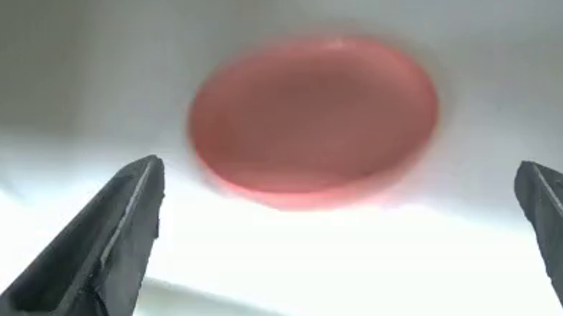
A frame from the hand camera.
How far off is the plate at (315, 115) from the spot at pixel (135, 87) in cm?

The distance of the spot at pixel (135, 87) from the plate at (315, 115) is about 16.1 centimeters.

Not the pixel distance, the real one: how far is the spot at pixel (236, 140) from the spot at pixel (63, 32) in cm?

In the real scene, the spot at pixel (236, 140) and the spot at pixel (63, 32) are separated by 23.1 centimeters, point to point.

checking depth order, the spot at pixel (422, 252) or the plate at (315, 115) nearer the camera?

Comparing the spot at pixel (422, 252) with the plate at (315, 115), the nearer to the camera is the spot at pixel (422, 252).

